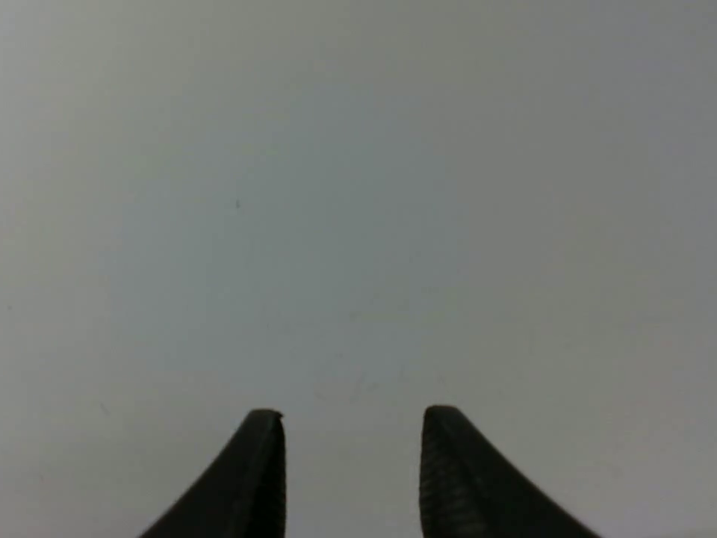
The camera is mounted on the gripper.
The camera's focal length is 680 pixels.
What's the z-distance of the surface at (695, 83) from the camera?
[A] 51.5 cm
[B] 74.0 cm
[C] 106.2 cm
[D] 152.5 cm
[A]
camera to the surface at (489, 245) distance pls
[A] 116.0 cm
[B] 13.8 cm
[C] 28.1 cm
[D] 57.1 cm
[D]
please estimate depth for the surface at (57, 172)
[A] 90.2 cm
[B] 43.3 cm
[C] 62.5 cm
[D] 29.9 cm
[C]
